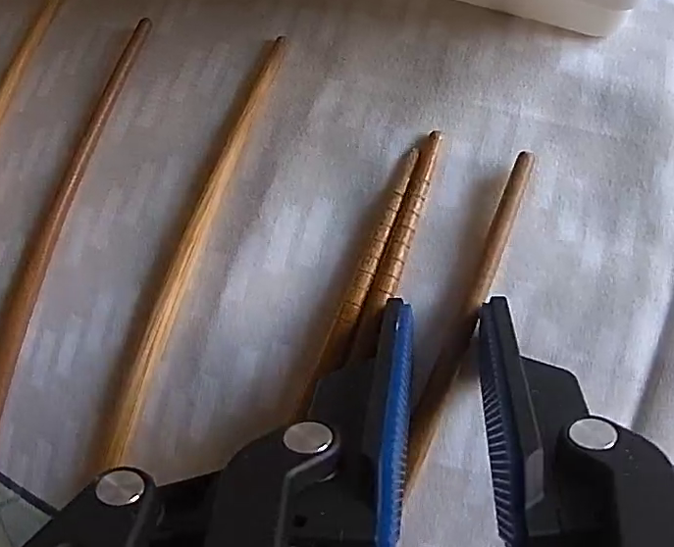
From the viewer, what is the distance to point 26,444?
0.143m

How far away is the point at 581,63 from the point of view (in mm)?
136

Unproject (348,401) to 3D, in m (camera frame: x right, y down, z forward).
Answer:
(0.001, 0.020, 0.095)

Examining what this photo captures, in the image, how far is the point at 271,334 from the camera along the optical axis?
0.137m

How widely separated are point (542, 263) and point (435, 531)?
0.212 ft

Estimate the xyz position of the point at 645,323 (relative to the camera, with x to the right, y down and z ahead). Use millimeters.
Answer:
(68, 13, 123)

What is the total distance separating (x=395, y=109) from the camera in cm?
14.2

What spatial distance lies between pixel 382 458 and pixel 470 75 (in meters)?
0.099

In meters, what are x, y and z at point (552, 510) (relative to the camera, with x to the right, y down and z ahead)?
(0.027, 0.032, 0.072)

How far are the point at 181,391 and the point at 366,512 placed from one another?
2.99 inches

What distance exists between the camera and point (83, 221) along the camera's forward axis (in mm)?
152

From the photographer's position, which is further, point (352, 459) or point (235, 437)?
point (235, 437)

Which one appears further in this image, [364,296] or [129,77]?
[129,77]

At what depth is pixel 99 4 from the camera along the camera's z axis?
0.546ft

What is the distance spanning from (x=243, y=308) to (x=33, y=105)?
0.094 m

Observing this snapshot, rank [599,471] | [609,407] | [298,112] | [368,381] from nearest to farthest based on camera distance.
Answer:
[599,471], [368,381], [609,407], [298,112]

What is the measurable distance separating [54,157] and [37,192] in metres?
0.011

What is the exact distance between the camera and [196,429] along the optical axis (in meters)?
0.136

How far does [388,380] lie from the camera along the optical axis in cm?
9.8

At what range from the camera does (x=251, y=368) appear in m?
0.137

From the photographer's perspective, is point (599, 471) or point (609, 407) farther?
point (609, 407)

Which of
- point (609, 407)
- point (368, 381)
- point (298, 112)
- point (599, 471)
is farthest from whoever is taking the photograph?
point (298, 112)

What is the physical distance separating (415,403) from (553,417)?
1.74 inches
